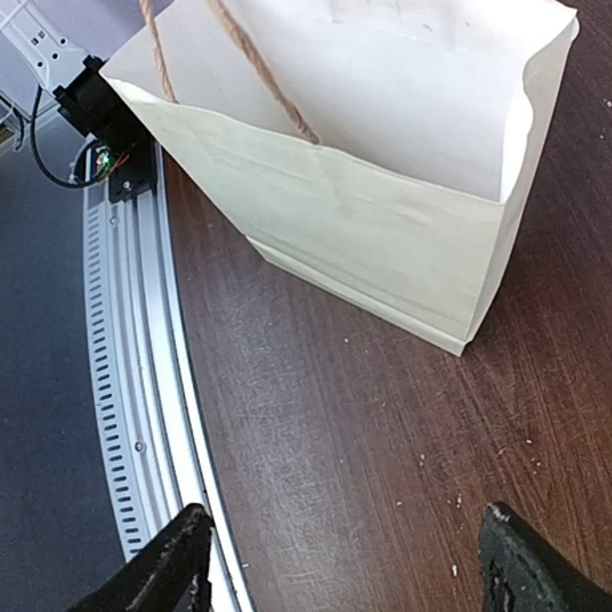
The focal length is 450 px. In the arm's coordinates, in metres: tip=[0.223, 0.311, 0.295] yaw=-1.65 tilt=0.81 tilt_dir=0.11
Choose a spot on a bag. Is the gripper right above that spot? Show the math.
Bag: at (425, 83)
Going straight down, the gripper lands at: (410, 477)
Error right in the picture ≈ 0.035 m
Error up in the picture ≈ 0.220 m
Picture right, in the arm's axes = (cos(yaw), sin(yaw)) = (cos(-1.65), sin(-1.65)) = (-0.079, -0.997)
Picture up, in the arm's axes = (-sin(yaw), cos(yaw)) = (0.997, -0.079)
Move = error right × picture right + error up × picture up = 0.035 × (-0.079, -0.997) + 0.220 × (0.997, -0.079) = (0.217, -0.052) m
Target = tip + move = (0.223, 0.311) + (0.217, -0.052) = (0.440, 0.259) m
Distance to move = √(0.217² + (-0.052)²) = 0.223 m
Lined up (within 0.02 m)? 0.223 ≥ 0.02, so no
